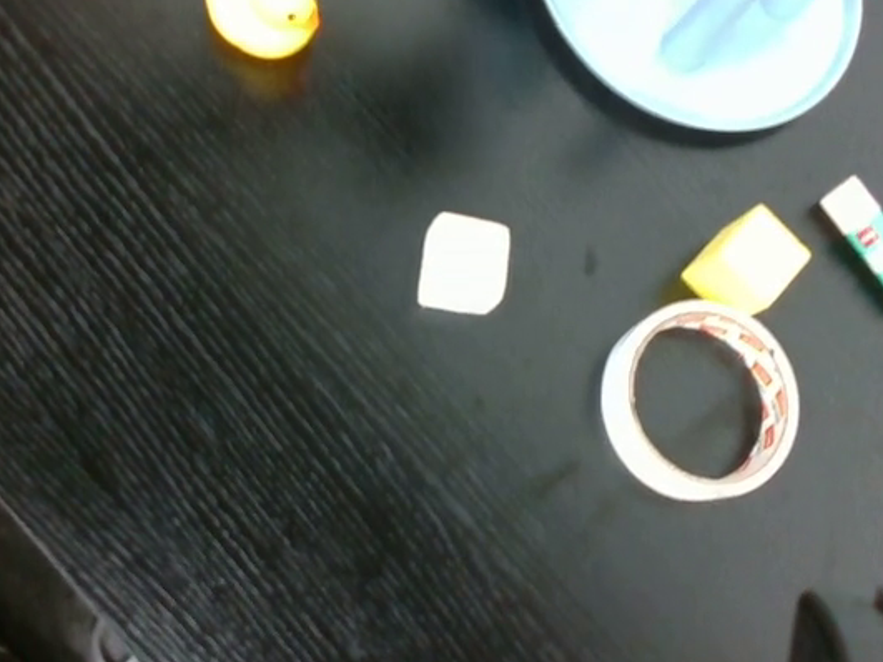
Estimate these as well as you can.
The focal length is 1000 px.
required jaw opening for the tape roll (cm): 9.6
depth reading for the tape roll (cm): 48.1
